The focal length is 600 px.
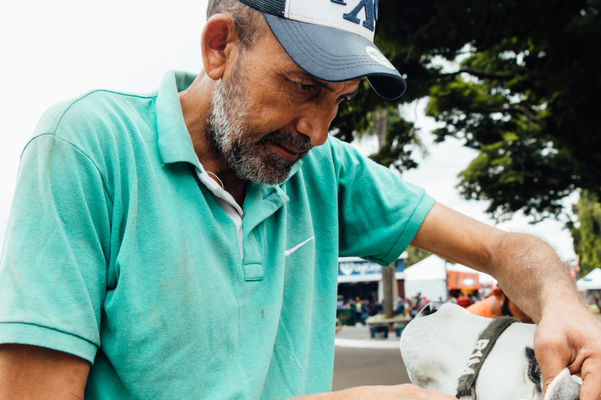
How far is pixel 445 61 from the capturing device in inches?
443

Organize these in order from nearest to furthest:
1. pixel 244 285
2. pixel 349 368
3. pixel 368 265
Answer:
pixel 244 285 → pixel 349 368 → pixel 368 265

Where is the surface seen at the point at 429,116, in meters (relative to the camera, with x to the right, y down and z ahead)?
(2.78, -1.79, 12.87)

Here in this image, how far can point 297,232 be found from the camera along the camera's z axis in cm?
142

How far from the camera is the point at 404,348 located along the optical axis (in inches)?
55.9

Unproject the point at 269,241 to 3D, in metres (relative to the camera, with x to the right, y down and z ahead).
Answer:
(-0.07, 0.09, 1.34)

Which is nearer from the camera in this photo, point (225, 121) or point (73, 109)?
point (73, 109)

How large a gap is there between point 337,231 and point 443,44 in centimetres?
898

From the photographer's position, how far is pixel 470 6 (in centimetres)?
859

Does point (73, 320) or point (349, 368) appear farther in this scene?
point (349, 368)

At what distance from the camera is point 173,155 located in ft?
3.98

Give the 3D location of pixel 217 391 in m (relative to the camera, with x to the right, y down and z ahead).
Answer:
(-0.15, 0.34, 1.08)

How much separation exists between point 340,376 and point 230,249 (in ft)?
30.7

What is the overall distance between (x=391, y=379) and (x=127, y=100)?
8.72m

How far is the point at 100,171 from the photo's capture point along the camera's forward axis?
1091 millimetres

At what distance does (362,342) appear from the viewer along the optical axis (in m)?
17.5

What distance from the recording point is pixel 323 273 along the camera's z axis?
147cm

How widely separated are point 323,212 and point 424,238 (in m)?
0.32

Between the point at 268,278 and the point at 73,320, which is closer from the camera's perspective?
the point at 73,320

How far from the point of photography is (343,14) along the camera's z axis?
1.31m

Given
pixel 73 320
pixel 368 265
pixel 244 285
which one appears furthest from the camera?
pixel 368 265

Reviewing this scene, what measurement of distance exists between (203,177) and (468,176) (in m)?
14.0

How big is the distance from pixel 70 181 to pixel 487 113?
488 inches
